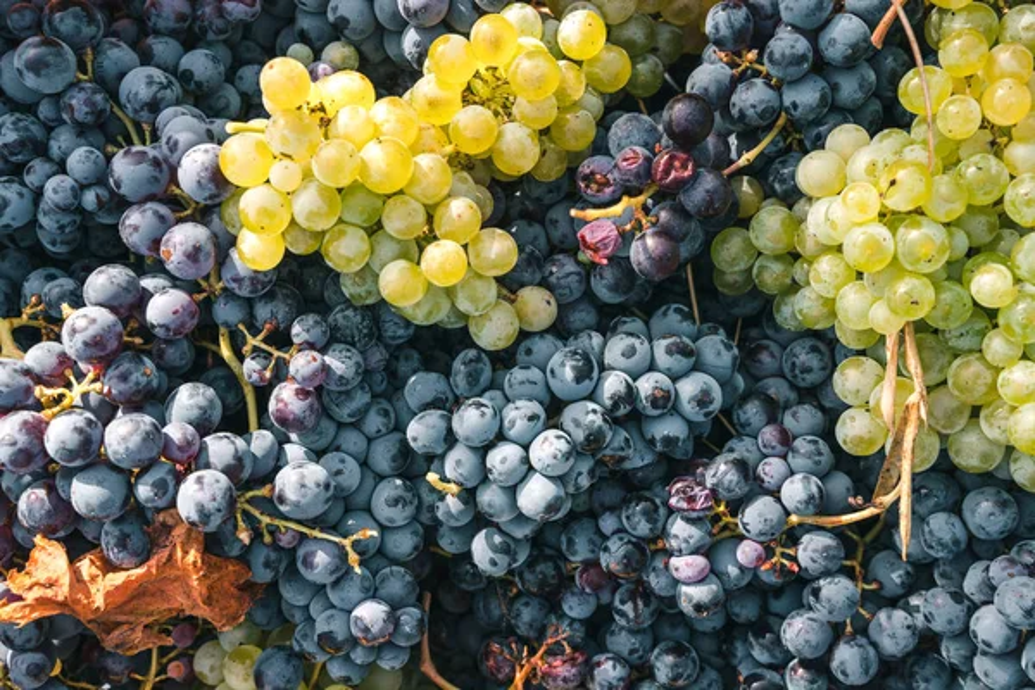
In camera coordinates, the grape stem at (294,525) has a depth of 469 mm.
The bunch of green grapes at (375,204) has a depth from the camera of 460 mm.
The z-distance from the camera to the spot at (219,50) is 499 mm.
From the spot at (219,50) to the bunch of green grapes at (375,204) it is 78 mm.
